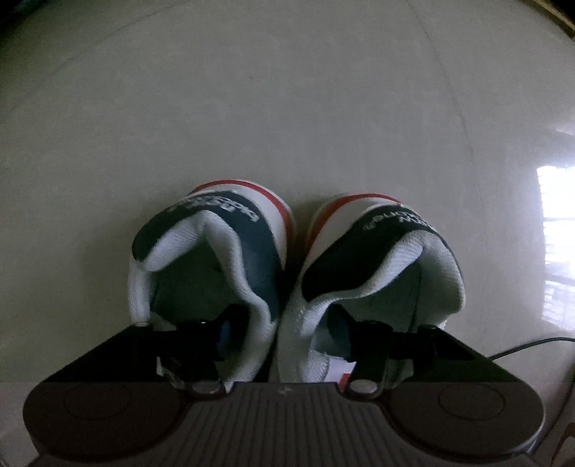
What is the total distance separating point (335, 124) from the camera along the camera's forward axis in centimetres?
18.6

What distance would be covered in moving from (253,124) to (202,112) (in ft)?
0.148

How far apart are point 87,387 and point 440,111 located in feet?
0.890

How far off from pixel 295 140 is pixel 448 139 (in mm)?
130

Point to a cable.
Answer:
(532, 344)

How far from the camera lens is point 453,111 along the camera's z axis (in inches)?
7.04

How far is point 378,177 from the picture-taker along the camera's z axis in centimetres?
18.6

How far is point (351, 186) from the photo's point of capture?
0.613ft

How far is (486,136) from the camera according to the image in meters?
0.178

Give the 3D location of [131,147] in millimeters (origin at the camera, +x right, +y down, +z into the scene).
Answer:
(-132, -85, 195)

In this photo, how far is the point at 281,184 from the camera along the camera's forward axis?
0.621 feet

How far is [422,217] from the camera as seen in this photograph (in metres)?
0.185

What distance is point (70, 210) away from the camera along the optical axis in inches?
7.88

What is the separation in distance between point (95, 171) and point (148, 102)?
8.1cm

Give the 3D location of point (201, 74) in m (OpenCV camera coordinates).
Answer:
(-0.071, -0.147, 0.189)
